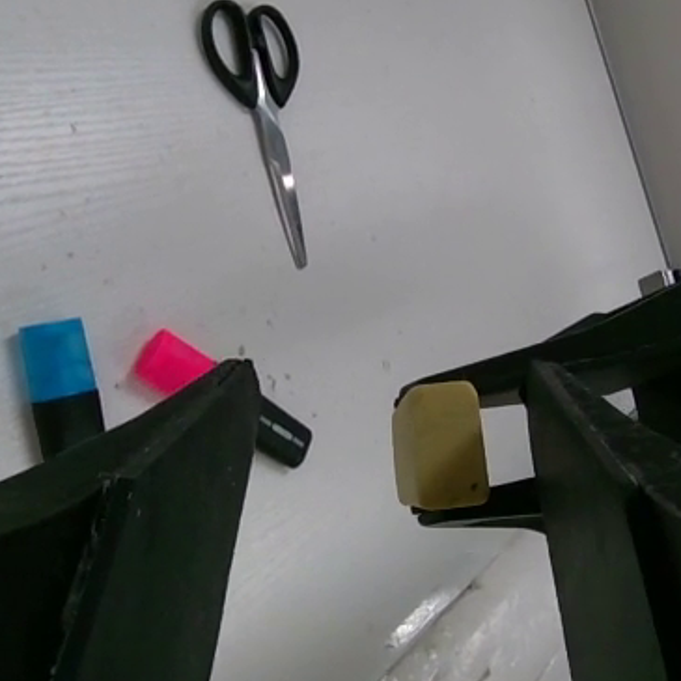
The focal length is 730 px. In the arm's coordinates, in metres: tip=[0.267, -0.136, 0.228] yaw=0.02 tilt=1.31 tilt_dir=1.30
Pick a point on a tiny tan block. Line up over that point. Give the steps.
Tiny tan block: pixel (441, 469)
Spot straight below the gripper: (10, 446)
Error right in the image: about -0.003 m
Error up in the image: about -0.020 m
Image right, in the arm's axes = (cos(yaw), sin(yaw)) = (cos(0.02), sin(0.02)) = (1.000, 0.020)
Image up, in the arm's axes = (-sin(yaw), cos(yaw)) = (-0.020, 1.000)
Move = error right * image right + error up * image up = -0.003 * (1.000, 0.020) + (-0.020) * (-0.020, 1.000) = (-0.003, -0.020) m
Target = tip + move = (0.267, -0.136) + (-0.003, -0.020) = (0.264, -0.156) m
Distance to move = sqrt((-0.003)^2 + (-0.020)^2) = 0.02022 m
Lined up to begin with (within 0.02 m)? 0.02022 >= 0.02, so no
